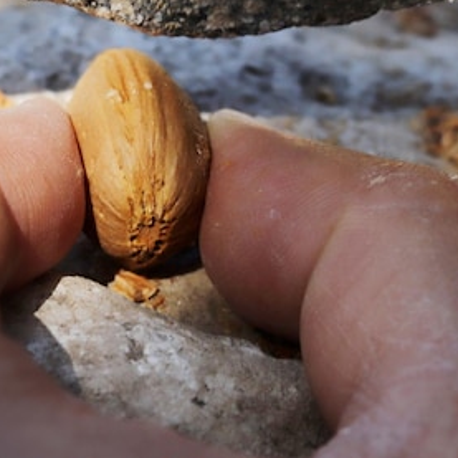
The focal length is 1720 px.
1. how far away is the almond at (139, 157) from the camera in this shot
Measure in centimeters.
It's 15.7 centimeters away.
